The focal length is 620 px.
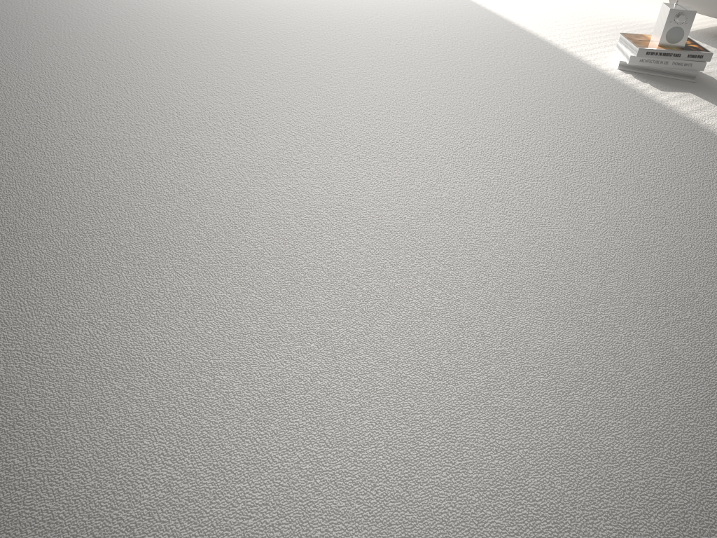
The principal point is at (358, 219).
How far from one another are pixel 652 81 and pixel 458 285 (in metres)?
1.46

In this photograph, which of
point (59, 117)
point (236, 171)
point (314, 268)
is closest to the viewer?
point (314, 268)

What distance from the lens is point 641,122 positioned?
1834 mm

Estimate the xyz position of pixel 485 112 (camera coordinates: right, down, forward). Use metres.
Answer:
(0.37, -0.32, 1.82)

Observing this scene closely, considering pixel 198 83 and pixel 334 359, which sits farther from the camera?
pixel 198 83

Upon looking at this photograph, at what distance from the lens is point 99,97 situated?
1731mm

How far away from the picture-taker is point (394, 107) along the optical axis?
5.94 ft

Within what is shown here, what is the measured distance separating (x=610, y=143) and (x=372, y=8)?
142 cm

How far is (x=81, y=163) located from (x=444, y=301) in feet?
2.93

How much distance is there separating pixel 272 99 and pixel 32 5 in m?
1.32

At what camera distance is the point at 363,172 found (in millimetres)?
1464

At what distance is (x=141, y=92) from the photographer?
1780 millimetres

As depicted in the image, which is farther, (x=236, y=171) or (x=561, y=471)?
(x=236, y=171)

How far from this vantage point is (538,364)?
0.97 m

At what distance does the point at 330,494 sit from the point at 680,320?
0.70 m

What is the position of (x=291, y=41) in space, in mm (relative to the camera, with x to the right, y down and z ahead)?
(-246, -652, 2272)

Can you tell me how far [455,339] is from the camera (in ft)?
3.30

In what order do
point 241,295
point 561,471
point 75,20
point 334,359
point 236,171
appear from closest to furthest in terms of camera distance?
point 561,471
point 334,359
point 241,295
point 236,171
point 75,20

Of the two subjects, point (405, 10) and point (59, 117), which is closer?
point (59, 117)

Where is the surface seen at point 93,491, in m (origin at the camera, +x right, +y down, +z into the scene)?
(-0.32, 0.33, 0.75)

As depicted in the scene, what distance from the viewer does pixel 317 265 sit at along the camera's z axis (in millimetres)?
1149

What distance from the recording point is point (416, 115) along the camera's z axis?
5.80ft

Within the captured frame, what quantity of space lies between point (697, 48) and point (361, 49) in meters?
1.19
